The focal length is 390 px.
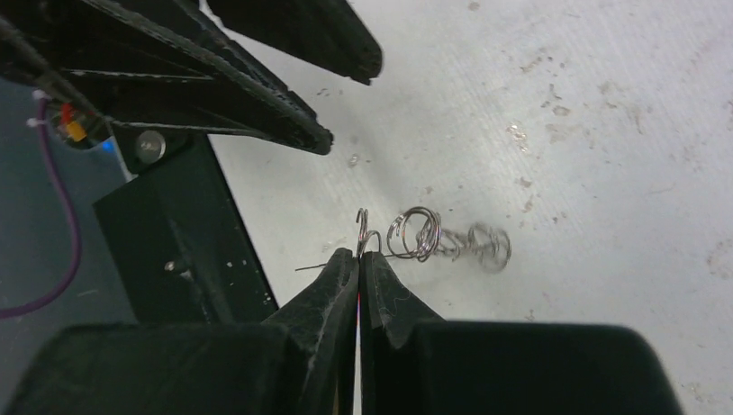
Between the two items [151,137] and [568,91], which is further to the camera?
[151,137]

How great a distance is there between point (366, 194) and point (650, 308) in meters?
0.211

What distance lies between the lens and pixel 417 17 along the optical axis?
0.298 metres

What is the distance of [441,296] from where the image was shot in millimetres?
292

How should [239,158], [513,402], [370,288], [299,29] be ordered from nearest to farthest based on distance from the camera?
[513,402] < [370,288] < [299,29] < [239,158]

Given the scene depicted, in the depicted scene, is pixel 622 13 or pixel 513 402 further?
pixel 622 13

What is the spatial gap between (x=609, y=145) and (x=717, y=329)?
137 millimetres

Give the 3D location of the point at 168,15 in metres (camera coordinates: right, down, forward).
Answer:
(-0.047, -0.046, 0.092)

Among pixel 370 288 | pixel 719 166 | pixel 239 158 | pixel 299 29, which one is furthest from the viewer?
pixel 239 158

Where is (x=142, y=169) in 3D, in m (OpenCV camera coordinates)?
(-0.202, -0.034, 0.351)

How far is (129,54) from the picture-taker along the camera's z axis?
112mm

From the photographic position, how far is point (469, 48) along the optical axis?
0.288 metres

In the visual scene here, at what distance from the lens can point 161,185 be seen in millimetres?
350

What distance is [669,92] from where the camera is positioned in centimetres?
25.7

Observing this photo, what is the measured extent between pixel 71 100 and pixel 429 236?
0.747 feet

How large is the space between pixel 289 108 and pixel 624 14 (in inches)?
10.66

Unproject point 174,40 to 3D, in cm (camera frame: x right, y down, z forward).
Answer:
(-4.7, -4.1, 9.6)

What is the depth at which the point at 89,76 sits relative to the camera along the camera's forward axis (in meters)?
0.115

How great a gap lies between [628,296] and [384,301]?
0.808 feet

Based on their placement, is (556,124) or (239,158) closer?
(556,124)

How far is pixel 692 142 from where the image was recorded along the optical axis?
254 millimetres

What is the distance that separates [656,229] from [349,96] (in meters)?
0.236

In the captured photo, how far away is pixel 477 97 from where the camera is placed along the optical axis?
287 millimetres
